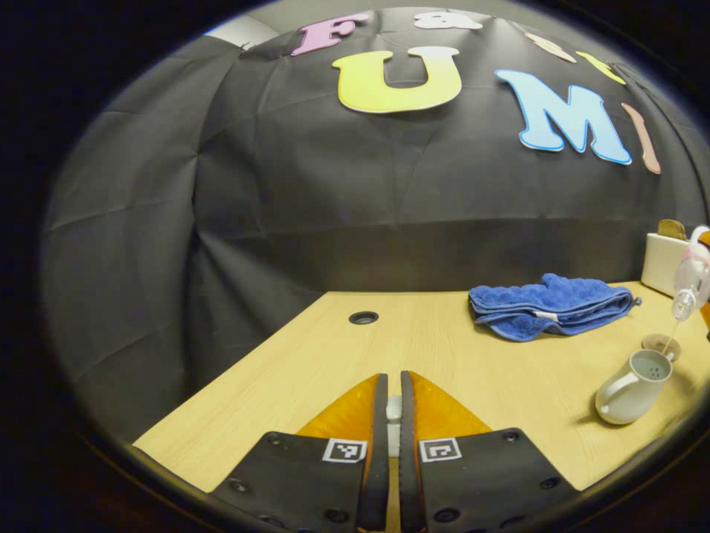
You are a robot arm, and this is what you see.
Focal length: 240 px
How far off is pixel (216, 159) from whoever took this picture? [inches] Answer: The camera is 20.1 in from pixel (216, 159).
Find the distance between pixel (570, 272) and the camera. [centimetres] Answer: Maybe 39.3 cm.
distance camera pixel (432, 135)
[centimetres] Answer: Pixel (432, 135) sits about 43.3 cm away.
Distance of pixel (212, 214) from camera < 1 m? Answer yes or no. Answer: Yes
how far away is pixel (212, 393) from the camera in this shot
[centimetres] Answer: 22.0 cm from the camera.
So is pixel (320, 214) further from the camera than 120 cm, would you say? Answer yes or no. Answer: No
